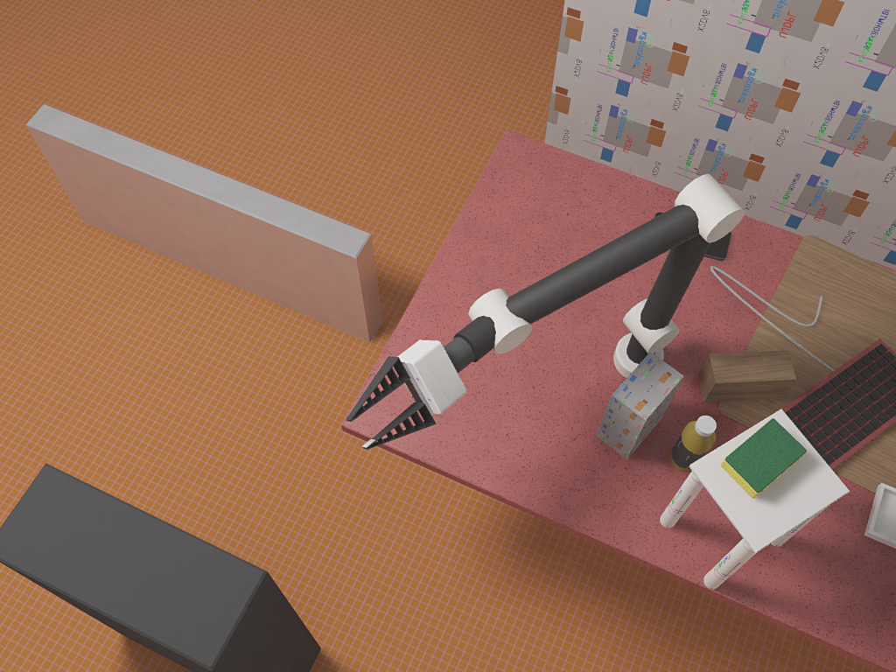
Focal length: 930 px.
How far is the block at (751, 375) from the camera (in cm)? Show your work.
Real size ≈ 15.4 cm
Opposite edges: (699, 378), (794, 374)
Apparent size = √((794 - 699)² + (378 - 374)²) = 95 px
Distance = focal length × real size / apparent size = 930 × 15.4 / 95 = 150.8 cm
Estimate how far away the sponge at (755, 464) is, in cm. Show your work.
Real size ≈ 10.4 cm
Opposite edges: (736, 481), (790, 434)
Apparent size = √((790 - 736)² + (481 - 434)²) = 72 px
Distance = focal length × real size / apparent size = 930 × 10.4 / 72 = 134.3 cm
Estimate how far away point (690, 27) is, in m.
1.917
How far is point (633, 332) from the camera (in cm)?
155.3
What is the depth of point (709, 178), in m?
1.269
